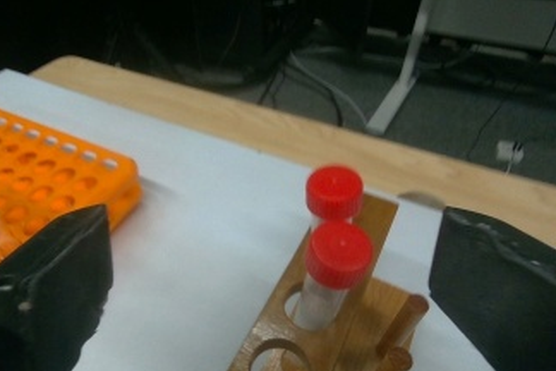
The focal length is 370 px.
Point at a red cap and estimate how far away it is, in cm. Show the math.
Location: (338, 256)
Edge pixels: (328, 287), (349, 224)
Apparent size = sqrt((349 - 328)**2 + (287 - 224)**2) = 66 px
Physical size ~ 2.2 cm
Distance from the camera = focal length * physical size / apparent size = 370 * 2.2 / 66 = 12.3 cm
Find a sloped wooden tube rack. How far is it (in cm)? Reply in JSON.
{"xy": [323, 370], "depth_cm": 13.8}
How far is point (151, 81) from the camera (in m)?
0.507
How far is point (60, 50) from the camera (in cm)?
133.7
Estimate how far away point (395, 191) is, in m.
0.342
